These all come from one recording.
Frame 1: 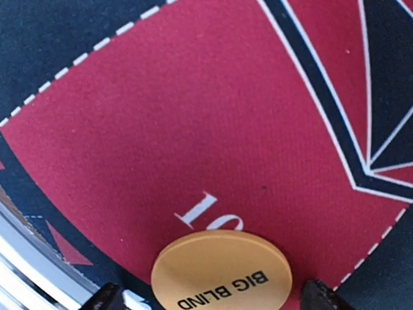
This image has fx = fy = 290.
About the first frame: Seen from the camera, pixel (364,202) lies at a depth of 3.1 in.
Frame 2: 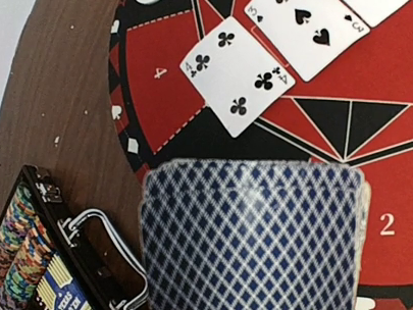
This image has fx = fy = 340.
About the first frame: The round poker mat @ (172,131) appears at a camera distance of 3.0 in.
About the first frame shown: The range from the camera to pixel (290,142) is 2.9 in.
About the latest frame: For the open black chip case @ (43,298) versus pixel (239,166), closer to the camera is pixel (239,166).
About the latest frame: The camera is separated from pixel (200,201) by 2.7 in.
